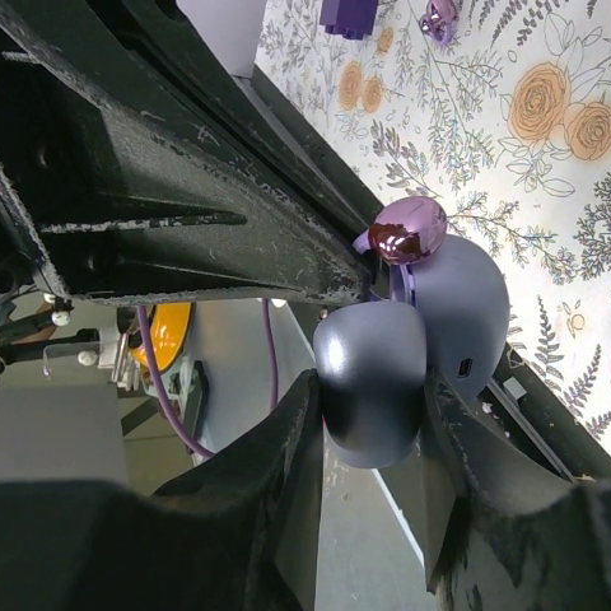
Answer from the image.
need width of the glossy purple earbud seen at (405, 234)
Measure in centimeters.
2 cm
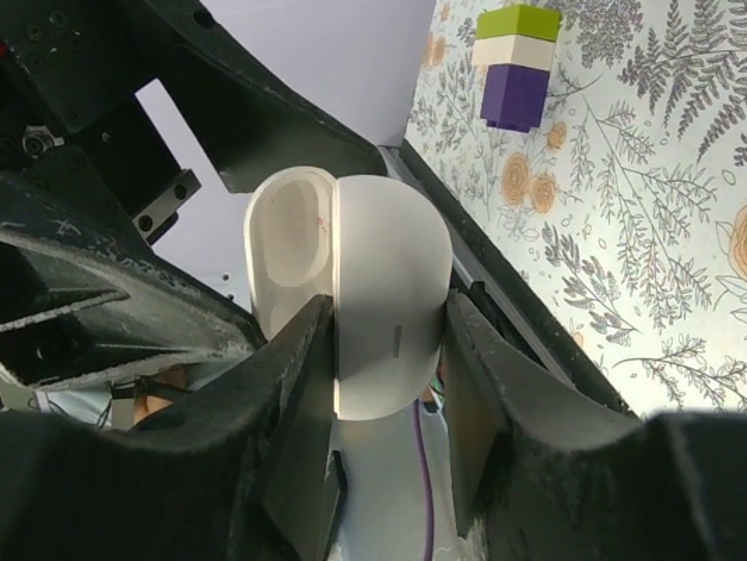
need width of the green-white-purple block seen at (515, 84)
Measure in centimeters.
4 cm
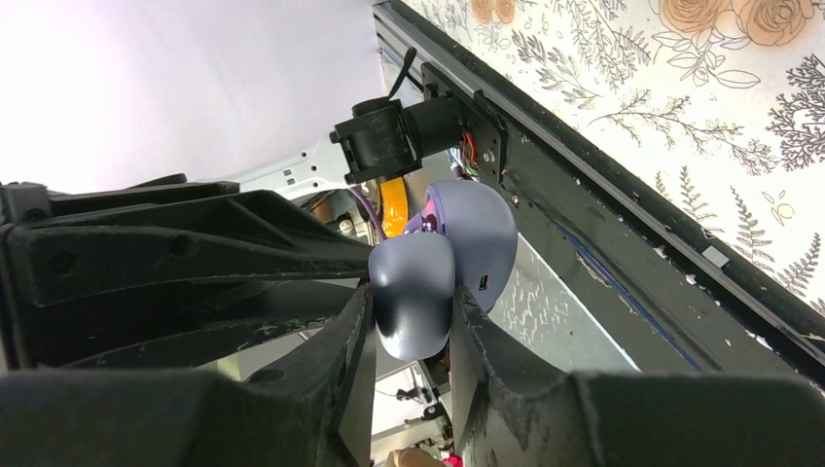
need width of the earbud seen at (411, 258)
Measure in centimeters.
2 cm
